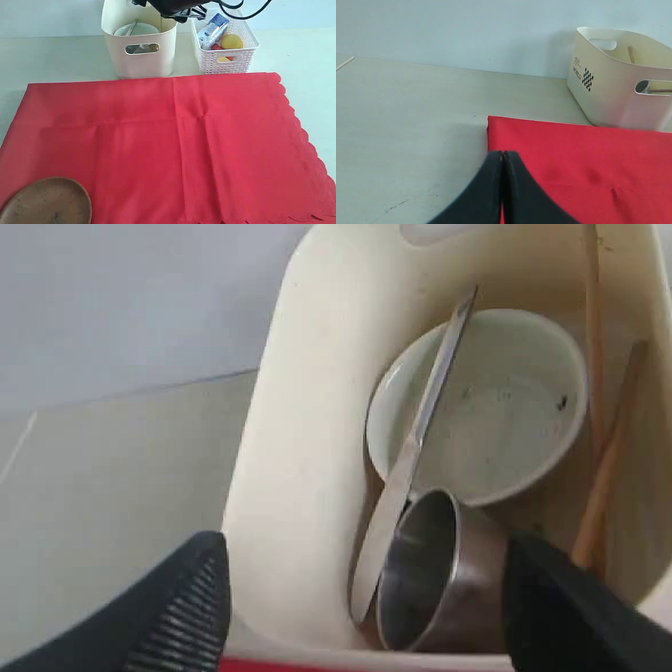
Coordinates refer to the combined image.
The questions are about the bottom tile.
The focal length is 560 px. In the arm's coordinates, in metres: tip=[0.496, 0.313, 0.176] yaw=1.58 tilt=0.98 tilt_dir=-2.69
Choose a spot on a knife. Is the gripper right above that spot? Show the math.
Knife: at (412, 461)
Going straight down, the gripper lands at: (581, 655)
Offset right in the image ~ -0.073 m
Offset up in the image ~ 0.107 m
Image right, in the arm's axes = (cos(yaw), sin(yaw)) = (cos(1.58), sin(1.58)) = (-0.009, 1.000)
Image up, in the arm's axes = (-sin(yaw), cos(yaw)) = (-1.000, -0.009)
Move = offset right * image right + offset up * image up = -0.073 * (-0.009, 1.000) + 0.107 * (-1.000, -0.009) = (-0.106, -0.074) m
Goal = tip + move = (0.496, 0.313) + (-0.106, -0.074) = (0.390, 0.239) m
Length of the move = sqrt((-0.106)**2 + (-0.074)**2) = 0.129 m
Lined up (within 0.02 m)? 0.129 >= 0.02, so no
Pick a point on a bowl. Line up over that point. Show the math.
Bowl: at (481, 409)
Going straight down, the gripper lands at: (581, 655)
Offset right in the image ~ -0.039 m
Offset up in the image ~ 0.146 m
Image right, in the arm's axes = (cos(yaw), sin(yaw)) = (cos(1.58), sin(1.58)) = (-0.009, 1.000)
Image up, in the arm's axes = (-sin(yaw), cos(yaw)) = (-1.000, -0.009)
Move = offset right * image right + offset up * image up = -0.039 * (-0.009, 1.000) + 0.146 * (-1.000, -0.009) = (-0.146, -0.040) m
Goal = tip + move = (0.496, 0.313) + (-0.146, -0.040) = (0.350, 0.273) m
Length of the move = sqrt((-0.146)**2 + (-0.040)**2) = 0.151 m
Lined up already (within 0.02 m)? 0.151 >= 0.02, so no
